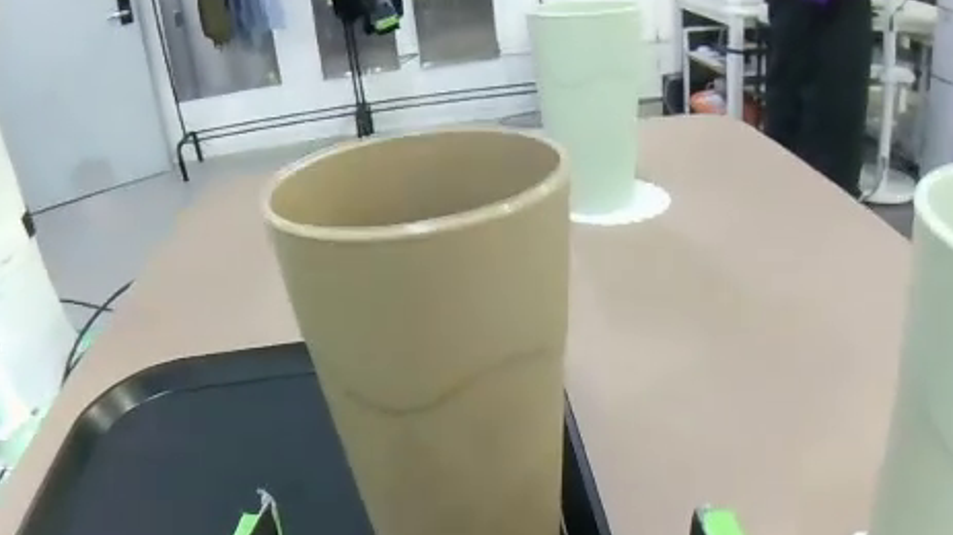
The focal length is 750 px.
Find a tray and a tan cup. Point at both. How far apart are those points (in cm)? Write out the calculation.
Tray: pixel (151, 482), depth ≈ 33.4 cm
Tan cup: pixel (420, 245), depth ≈ 16.8 cm
Difference across the image ≈ 17.5 cm
Depth difference = 33.4 - 16.8 = 16.6 cm
Straight-line distance = √(difference across the image² + depth difference²) = √(17.5² + 16.6²) = 24.1 cm
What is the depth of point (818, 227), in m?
0.511
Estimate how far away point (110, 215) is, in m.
3.387
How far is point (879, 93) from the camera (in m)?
2.537
